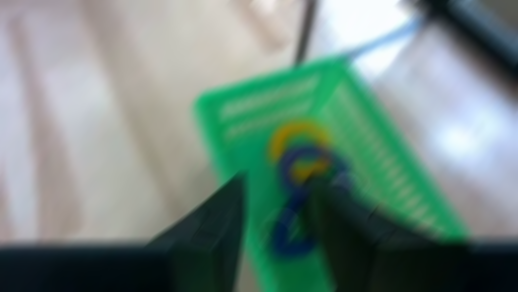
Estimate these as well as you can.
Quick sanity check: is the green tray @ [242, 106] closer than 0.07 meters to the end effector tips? No.
